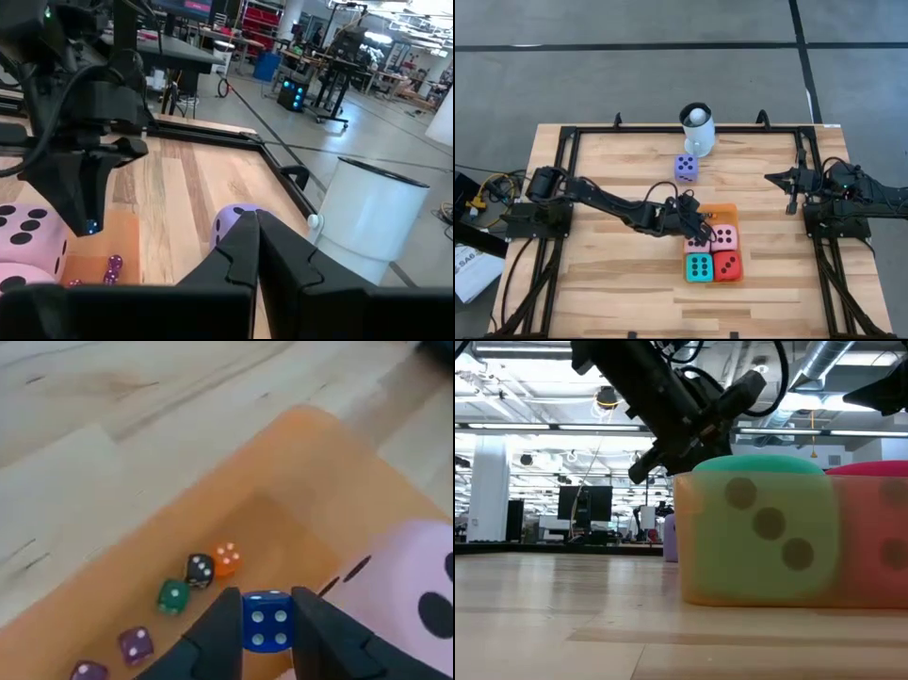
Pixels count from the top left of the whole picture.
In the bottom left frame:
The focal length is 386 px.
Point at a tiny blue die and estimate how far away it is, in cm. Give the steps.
Position in the image: (264, 621)
Endpoints: (267, 591), (268, 653)
Apparent span = sqrt((268 - 267)^2 + (653 - 591)^2) = 62 px
Real span: about 1.6 cm
Distance = focal length * real span / apparent span = 386 * 1.6 / 62 = 10.0 cm
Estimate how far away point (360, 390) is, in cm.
32.0
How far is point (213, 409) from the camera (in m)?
0.27
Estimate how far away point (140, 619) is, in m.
0.19
